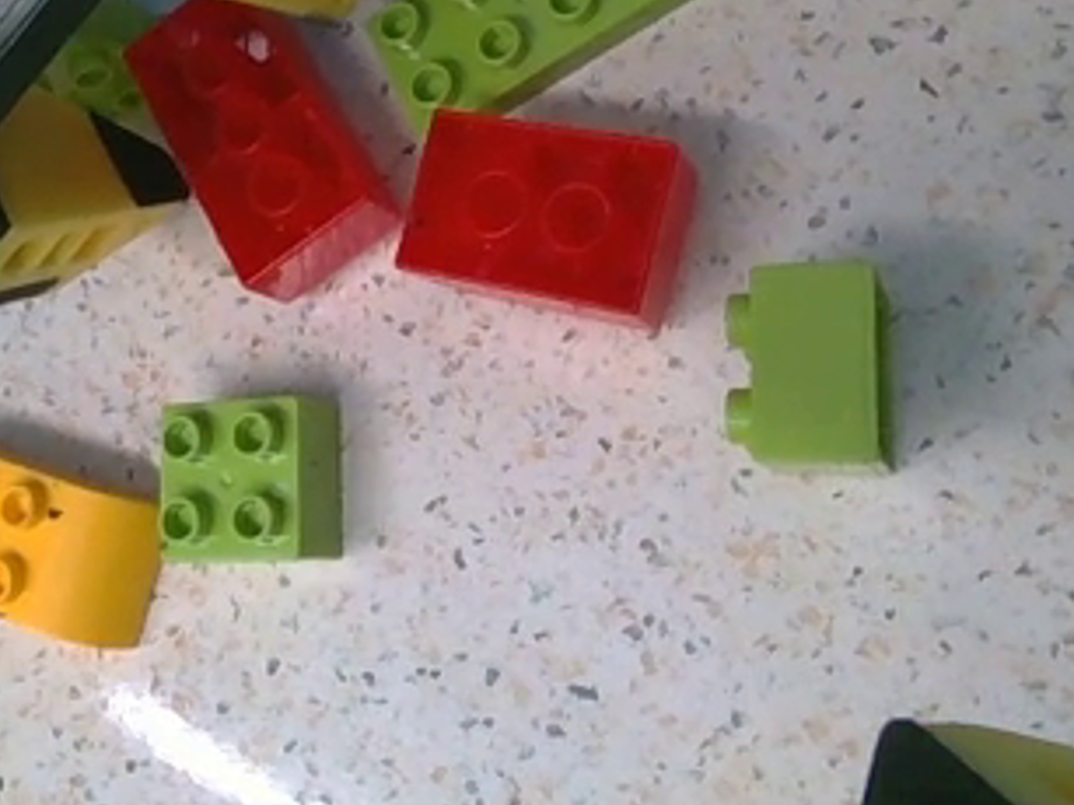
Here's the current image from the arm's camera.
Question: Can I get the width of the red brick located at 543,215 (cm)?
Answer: Somewhere near 3.2 centimetres.

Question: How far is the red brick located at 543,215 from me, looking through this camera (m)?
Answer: About 0.249 metres from the camera.

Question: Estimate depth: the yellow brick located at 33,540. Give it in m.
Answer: Maybe 0.287 metres.

